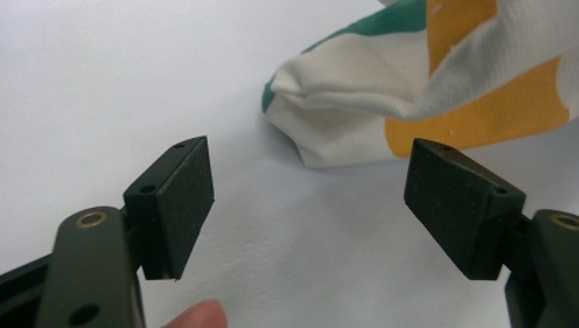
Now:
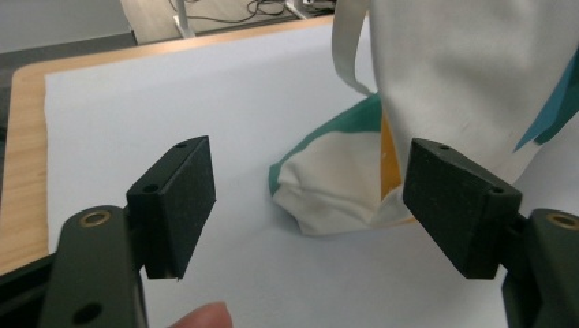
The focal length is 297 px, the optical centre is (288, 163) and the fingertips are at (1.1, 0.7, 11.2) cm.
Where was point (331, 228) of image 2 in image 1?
[342, 157]
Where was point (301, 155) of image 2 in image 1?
[305, 55]
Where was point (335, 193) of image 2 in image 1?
[351, 85]
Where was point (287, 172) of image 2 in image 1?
[284, 76]
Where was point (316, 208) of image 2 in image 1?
[322, 125]
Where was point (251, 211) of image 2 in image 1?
[242, 137]
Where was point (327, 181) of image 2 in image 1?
[339, 72]
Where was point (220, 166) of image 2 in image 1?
[205, 87]
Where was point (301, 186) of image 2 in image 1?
[302, 91]
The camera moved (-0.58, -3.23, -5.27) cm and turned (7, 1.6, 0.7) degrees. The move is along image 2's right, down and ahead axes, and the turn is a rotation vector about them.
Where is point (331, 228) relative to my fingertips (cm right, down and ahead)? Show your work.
Match in image 1: (342, 157)
Lens distortion: small
Corrected for the turn = (342, 157) rotated by (-7, -1.6, -0.7) degrees = (334, 193)
Parallax in y = 193 - 228 = -35 px
Pixels from centre = 193 - 163 = 30 px
Depth = (focal length * move down - pixels from centre * move ahead) / parallax = (297 * (-3.23) - 30 * (-5.27)) / (-35) = (-959.31 - (-158.1)) / (-35) = -801.21 / (-35) = 22.9 cm
Right of the camera = (x - centre x) * depth / focal length = (331 - 288) * 22.9 / 297 = 3.3 cm
Down from the camera = (y - centre y) * depth / focal length = (228 - 163) * 22.9 / 297 = 5.0 cm
Offset = (right, down, depth) - fingertips = (3.3, 5.0, 22.9) - (1.1, 0.7, 11.2) = (2.2, 4.3, 11.7) cm
Between the fingers? no
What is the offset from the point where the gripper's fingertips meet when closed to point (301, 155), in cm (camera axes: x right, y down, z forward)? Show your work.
Match in image 1: (305, 55)
Lens distortion: small
Corrected for the turn = (305, 55) rotated by (-7, -1.6, -0.7) degrees = (295, 94)
Parallax in y = 94 - 155 = -61 px
Pixels from centre = 94 - 163 = -69 px
Depth = (focal length * move down - pixels from centre * move ahead) / parallax = (297 * (-3.23) - (-69) * (-5.27)) / (-61) = (-959.31 - 363.63) / (-61) = -1322.94 / (-61) = 21.7 cm
Right of the camera = (x - centre x) * depth / focal length = (301 - 288) * 21.7 / 297 = 0.9 cm
Down from the camera = (y - centre y) * depth / focal length = (155 - 163) * 21.7 / 297 = -0.6 cm
Offset = (right, down, depth) - fingertips = (0.9, -0.6, 21.7) - (1.1, 0.7, 11.2) = (-0.2, -1.3, 10.5) cm
Between the fingers? no
